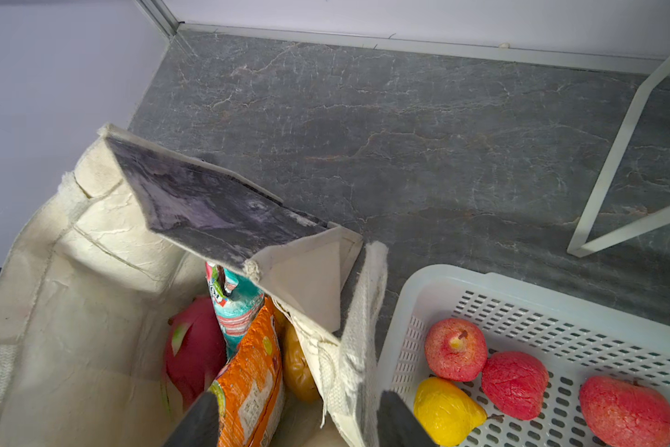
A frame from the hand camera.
If a marble started at the grocery bag seen at (79, 311) and rolled straight toward the right edge of the photo, would it cross the photo's centre line? Format: JSON
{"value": "yes"}
Panning which way, right or left, would carry the yellow pear-shaped fruit seen at (444, 412) out of view before it ever reaches the centre? Format: JSON
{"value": "left"}
To find the yellow pear-shaped fruit seen at (444, 412) in a copy of this photo rotated 180 degrees, should you look on the left or right? Format: JSON
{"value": "left"}
If the camera had to face the grocery bag seen at (79, 311) squarely, which way would it rotate, right or left? Format: JSON
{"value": "left"}
